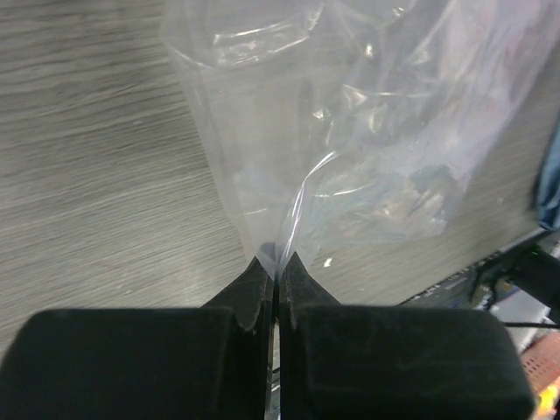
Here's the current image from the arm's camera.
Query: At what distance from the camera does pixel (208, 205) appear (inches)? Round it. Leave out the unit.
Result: 8
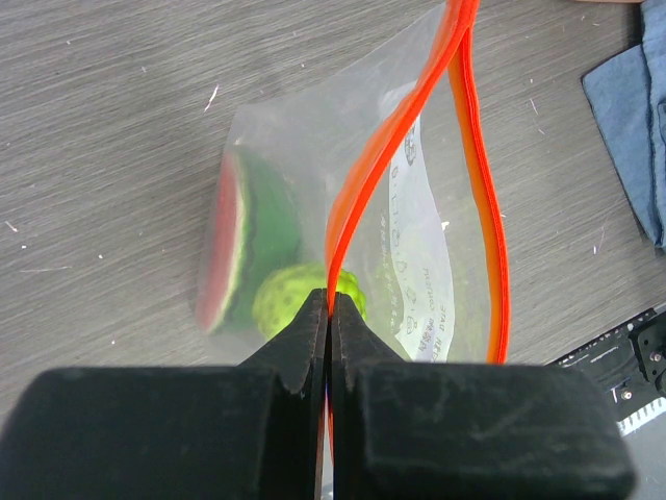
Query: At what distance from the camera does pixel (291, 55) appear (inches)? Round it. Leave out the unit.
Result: 14
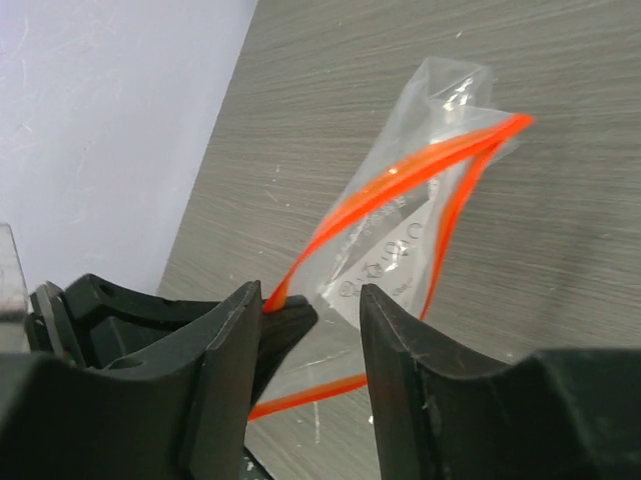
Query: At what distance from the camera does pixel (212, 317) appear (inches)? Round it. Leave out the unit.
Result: 4
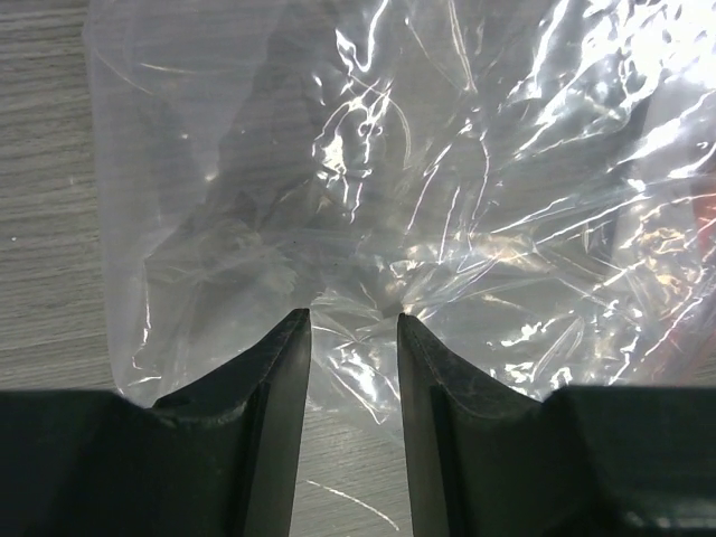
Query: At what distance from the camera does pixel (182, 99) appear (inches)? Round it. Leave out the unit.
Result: 5
